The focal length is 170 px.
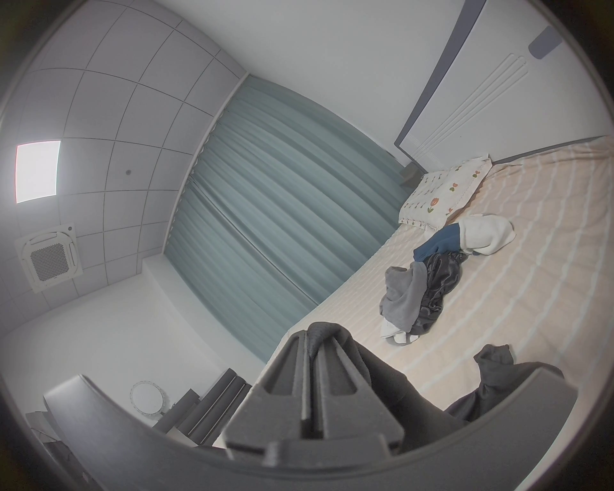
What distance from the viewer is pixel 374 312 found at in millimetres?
645

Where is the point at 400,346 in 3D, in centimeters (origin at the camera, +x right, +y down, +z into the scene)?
(26.7, 28.7, 38.7)

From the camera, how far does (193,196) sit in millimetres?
2111

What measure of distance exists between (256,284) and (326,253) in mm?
1019

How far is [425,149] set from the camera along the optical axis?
803 mm

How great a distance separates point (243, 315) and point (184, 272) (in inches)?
52.80

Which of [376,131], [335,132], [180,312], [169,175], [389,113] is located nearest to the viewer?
[389,113]

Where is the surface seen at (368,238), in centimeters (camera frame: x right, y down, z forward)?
(62.2, -6.8, 158.6)

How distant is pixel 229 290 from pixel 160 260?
167.7 cm

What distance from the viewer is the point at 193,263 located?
2388mm

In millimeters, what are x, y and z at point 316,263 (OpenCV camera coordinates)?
(111, 197, 1794)

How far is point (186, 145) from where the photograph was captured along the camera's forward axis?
168.4 cm

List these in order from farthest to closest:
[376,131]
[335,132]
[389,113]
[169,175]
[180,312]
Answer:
[180,312] > [169,175] > [335,132] > [376,131] > [389,113]

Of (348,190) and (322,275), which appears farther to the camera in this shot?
(322,275)

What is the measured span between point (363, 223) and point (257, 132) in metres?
1.578

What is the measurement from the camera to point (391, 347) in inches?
16.34

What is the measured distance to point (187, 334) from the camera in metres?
2.188

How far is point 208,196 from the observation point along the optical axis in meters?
2.025

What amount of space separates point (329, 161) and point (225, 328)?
2921 millimetres

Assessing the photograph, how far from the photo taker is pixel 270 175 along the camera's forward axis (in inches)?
67.91

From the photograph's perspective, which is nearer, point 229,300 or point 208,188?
point 208,188

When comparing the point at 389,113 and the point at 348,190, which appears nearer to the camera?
the point at 389,113

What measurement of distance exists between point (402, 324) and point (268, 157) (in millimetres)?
1897
